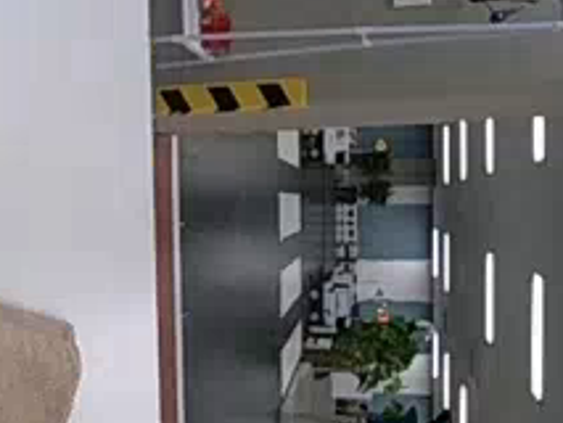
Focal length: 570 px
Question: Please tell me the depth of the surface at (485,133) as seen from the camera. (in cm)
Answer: 746.8 centimetres

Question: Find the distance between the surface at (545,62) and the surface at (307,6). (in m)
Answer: 0.795 metres

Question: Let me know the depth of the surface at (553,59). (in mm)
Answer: 1939 millimetres

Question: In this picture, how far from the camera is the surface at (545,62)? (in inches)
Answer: 76.5 inches

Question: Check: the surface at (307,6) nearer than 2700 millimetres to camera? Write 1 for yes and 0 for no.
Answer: 1

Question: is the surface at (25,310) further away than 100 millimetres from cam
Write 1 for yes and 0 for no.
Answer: 1

